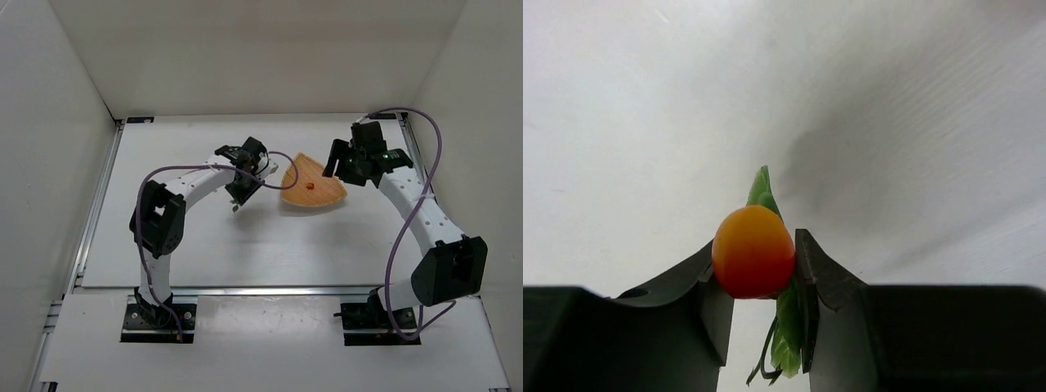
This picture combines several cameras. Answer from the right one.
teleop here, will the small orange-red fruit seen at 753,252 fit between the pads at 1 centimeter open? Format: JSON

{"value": false}

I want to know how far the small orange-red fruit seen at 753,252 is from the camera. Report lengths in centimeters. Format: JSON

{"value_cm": 9.7}

